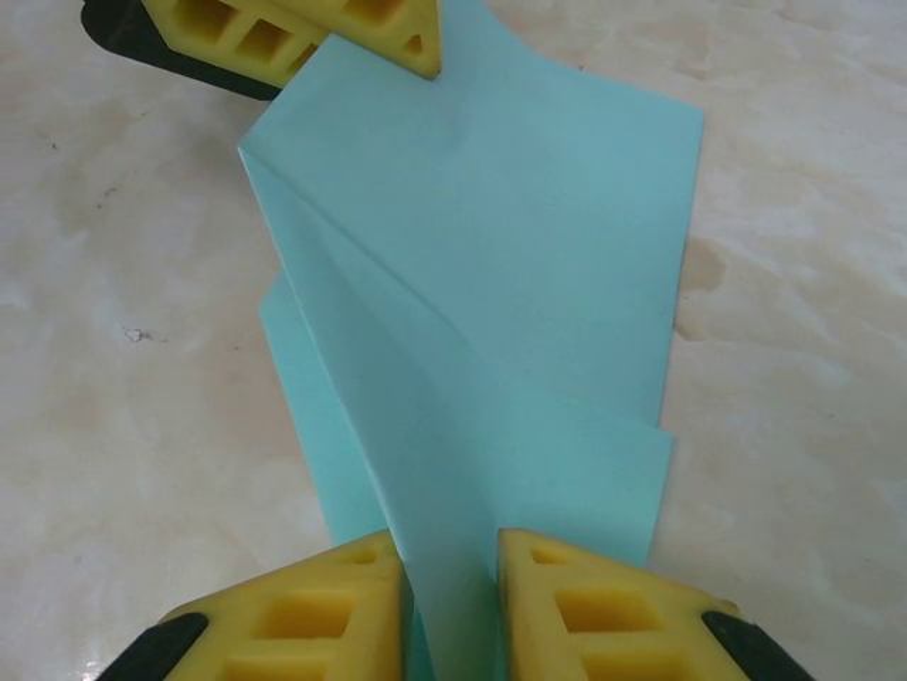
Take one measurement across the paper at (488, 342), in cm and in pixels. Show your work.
Real span ≈ 9.5 cm
Edge pixels: (264, 321), (664, 360)
Span in the image = √((664 - 264)² + (360 - 321)²) = 402 px
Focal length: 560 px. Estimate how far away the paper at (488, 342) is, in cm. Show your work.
Depth = focal length · real span / span in the image = 560 · 9.5 / 402 = 13.2 cm
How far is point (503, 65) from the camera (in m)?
0.163
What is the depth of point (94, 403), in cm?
13.1
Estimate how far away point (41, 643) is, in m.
0.105
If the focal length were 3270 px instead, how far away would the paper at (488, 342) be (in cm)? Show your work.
Depth = focal length · real span / span in the image = 3270 · 9.5 / 402 = 77.3 cm
